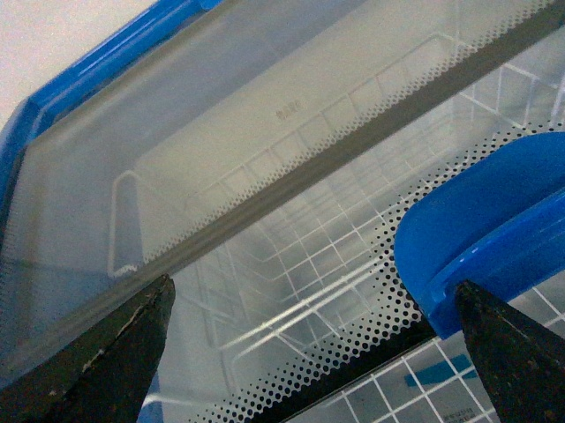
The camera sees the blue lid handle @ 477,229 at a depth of 10.1 cm.
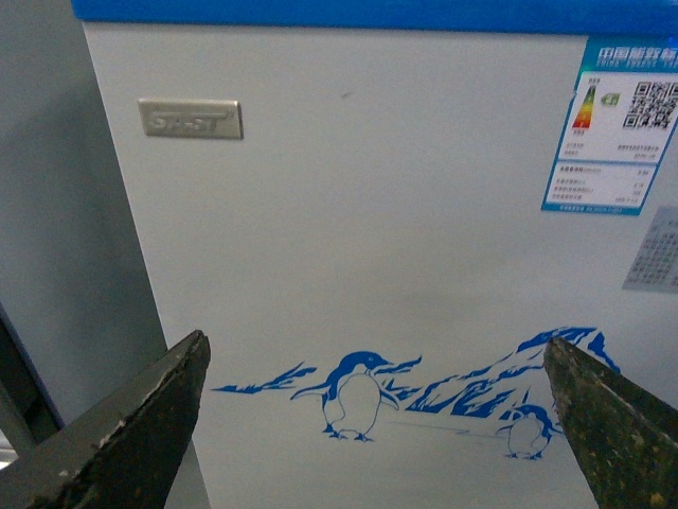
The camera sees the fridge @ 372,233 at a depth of 31.2 cm.
